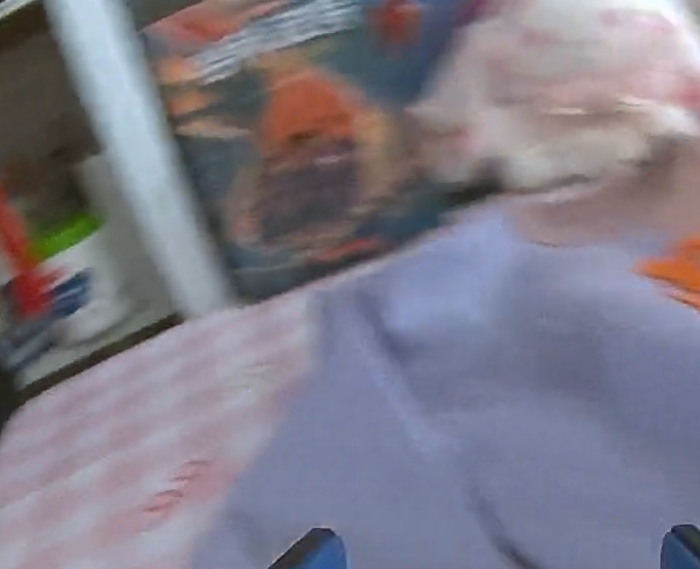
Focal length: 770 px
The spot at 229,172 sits 22.2 in from the camera.
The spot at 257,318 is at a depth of 21.3 in.
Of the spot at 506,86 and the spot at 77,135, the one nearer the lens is the spot at 506,86.
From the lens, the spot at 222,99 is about 22.0 in away.
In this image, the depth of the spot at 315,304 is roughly 20.4 in.
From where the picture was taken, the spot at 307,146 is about 21.8 in away.
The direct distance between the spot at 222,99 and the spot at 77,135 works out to 11.6 in.
